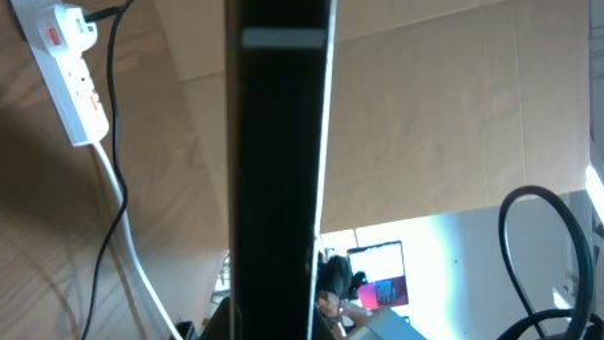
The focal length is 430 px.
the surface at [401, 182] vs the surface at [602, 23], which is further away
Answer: the surface at [602, 23]
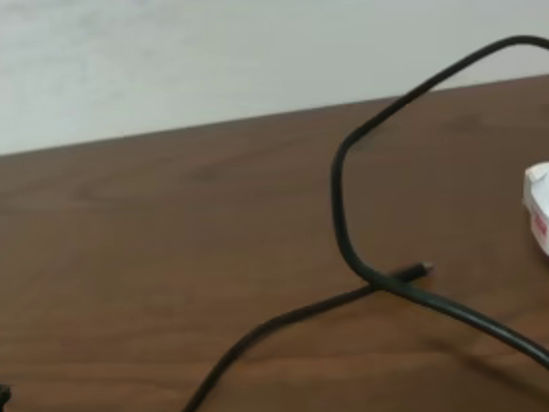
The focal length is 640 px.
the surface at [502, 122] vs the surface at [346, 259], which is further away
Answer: the surface at [502, 122]
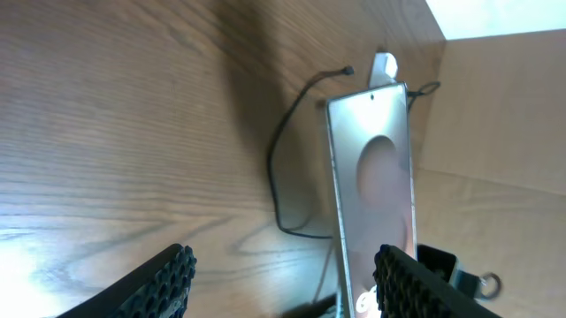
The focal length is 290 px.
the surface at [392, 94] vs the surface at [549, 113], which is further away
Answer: the surface at [549, 113]
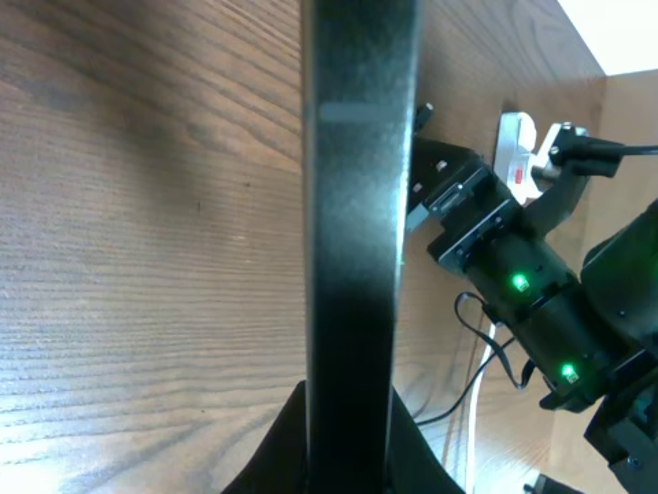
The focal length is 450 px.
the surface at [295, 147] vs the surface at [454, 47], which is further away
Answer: the surface at [454, 47]
